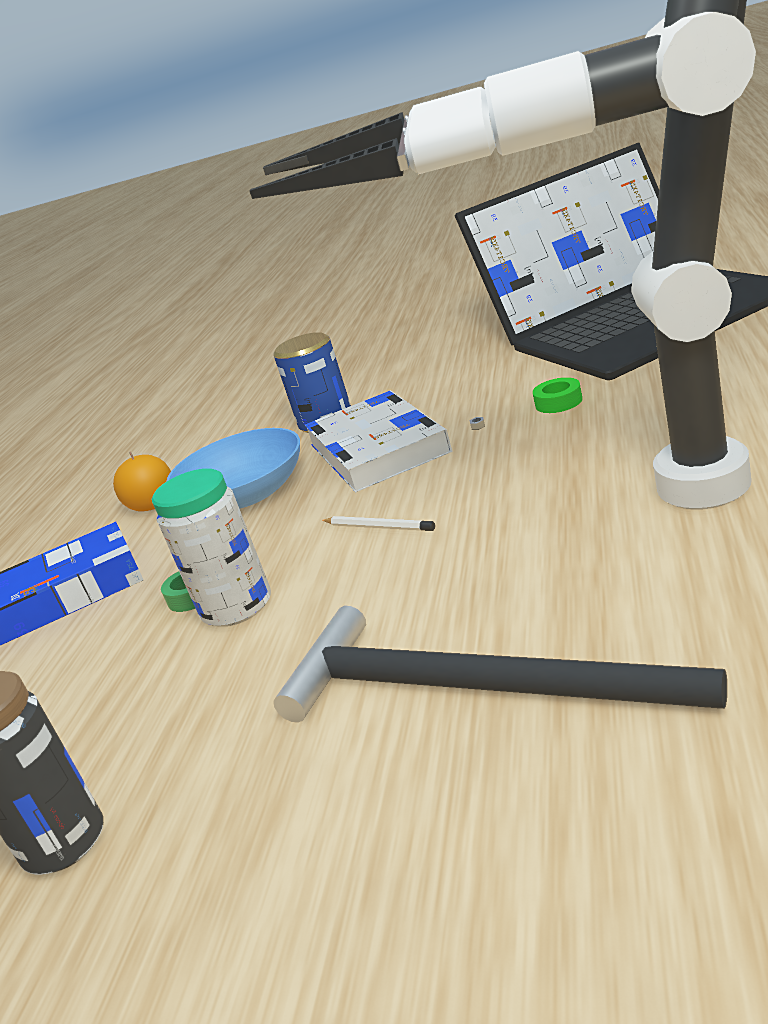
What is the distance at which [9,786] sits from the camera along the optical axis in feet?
1.933

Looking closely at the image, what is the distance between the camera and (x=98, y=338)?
6.575 ft

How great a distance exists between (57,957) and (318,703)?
242 millimetres

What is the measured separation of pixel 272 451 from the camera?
112.4cm

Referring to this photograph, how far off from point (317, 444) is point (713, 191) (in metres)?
0.565

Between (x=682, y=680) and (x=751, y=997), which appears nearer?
(x=751, y=997)

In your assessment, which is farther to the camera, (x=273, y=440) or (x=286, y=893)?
(x=273, y=440)

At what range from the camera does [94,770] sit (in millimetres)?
716

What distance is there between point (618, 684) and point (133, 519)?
2.236ft

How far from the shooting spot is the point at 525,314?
4.132 feet

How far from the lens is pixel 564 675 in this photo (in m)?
0.631

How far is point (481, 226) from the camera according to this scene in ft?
4.094

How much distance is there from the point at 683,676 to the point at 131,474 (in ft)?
2.304

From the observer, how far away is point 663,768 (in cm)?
56.8

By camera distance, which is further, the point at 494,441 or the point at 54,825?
the point at 494,441

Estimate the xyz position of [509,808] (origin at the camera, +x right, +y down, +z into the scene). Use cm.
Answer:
(7.7, 18.2, 57.4)

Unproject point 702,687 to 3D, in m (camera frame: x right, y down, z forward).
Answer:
(0.200, 0.110, 0.589)
